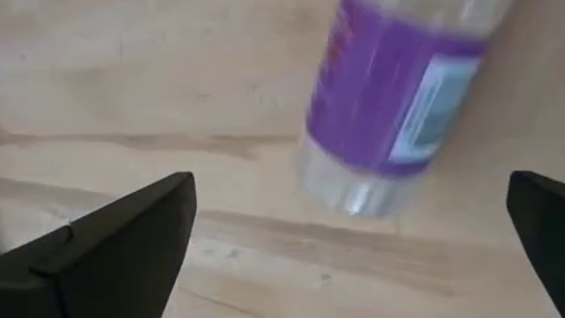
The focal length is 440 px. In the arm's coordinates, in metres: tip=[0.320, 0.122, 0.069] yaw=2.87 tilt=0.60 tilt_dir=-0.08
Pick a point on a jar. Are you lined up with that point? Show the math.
Jar: at (414, 86)
Spot straight below the gripper: (394, 144)
Error right in the picture ≈ 0.003 m
Error up in the picture ≈ 0.019 m
Picture right, in the arm's axes = (cos(yaw), sin(yaw)) = (cos(2.87), sin(2.87)) = (-0.963, 0.268)
Picture up, in the arm's axes = (-sin(yaw), cos(yaw)) = (-0.268, -0.963)
Move = error right · picture right + error up · picture up = 0.003 · (-0.963, 0.268) + 0.019 · (-0.268, -0.963) = (-0.008, -0.017) m
Goal = tip + move = (0.320, 0.122) + (-0.008, -0.017) = (0.312, 0.105) m
Distance to move = √((-0.008)² + (-0.017)²) = 0.019 m
Lined up (within 0.02 m)? 0.019 < 0.02, so yes
